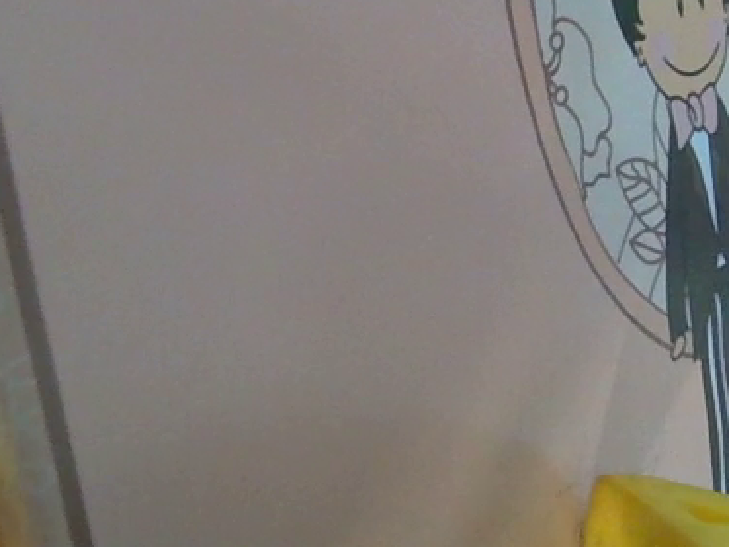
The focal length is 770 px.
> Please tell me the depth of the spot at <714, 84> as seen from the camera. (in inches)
About 5 inches from the camera.
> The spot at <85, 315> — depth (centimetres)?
6 centimetres from the camera.
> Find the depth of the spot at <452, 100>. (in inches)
That's 3 inches.
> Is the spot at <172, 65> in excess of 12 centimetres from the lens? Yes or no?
no
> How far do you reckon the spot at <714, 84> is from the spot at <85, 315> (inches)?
I get 4 inches.
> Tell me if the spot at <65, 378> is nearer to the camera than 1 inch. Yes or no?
no
